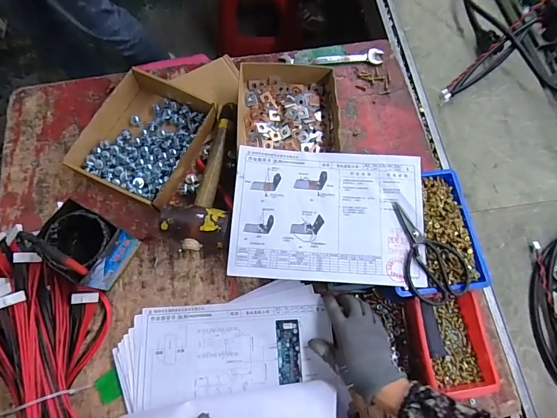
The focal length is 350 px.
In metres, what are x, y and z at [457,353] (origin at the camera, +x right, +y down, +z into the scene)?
(0.269, 0.216, 0.524)

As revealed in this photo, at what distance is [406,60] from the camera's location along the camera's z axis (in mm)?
756

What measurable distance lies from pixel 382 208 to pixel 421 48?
437 mm

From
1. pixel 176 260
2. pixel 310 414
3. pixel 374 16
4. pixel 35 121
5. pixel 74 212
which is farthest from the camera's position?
pixel 374 16

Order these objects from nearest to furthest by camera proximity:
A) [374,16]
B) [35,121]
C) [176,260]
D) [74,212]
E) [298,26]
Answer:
[74,212] → [176,260] → [35,121] → [374,16] → [298,26]

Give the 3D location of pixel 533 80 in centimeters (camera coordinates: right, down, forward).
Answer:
(51.2, -25.8, 70.1)

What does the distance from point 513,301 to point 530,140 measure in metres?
0.323

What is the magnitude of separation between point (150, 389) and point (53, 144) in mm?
462

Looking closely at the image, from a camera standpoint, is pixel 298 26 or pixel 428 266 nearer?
pixel 428 266

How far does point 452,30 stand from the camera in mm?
774

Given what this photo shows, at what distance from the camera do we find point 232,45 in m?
1.436

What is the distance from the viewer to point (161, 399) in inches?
20.28

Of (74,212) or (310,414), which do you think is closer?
(310,414)

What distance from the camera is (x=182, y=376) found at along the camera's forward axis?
527 millimetres

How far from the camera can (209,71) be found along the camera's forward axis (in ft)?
2.297

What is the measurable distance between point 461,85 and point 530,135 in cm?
16.6

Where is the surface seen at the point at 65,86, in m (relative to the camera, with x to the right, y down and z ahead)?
(-0.415, -0.238, 0.680)

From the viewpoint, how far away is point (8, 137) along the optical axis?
0.639m

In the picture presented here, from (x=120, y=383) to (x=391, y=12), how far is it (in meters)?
0.895

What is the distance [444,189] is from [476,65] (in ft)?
1.117

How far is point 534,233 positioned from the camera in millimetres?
633

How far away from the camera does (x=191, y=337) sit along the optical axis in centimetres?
54.5

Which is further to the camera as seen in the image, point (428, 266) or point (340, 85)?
point (340, 85)
